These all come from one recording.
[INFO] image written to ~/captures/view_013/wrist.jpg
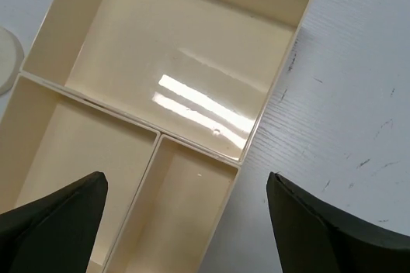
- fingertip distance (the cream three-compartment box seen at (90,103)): 16.1 centimetres
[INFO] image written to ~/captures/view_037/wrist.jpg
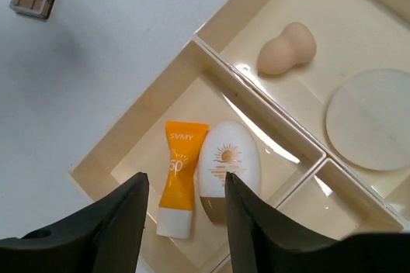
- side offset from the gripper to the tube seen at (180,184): Left: 1.1 centimetres
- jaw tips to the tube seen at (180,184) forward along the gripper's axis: 7.4 centimetres
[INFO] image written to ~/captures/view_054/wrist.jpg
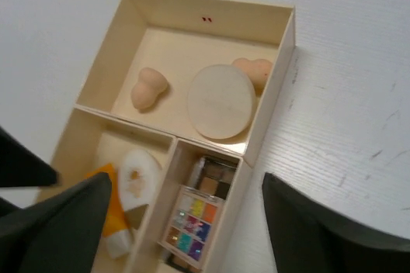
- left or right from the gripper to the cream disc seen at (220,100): Right
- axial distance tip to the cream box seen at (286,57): 21.4 centimetres
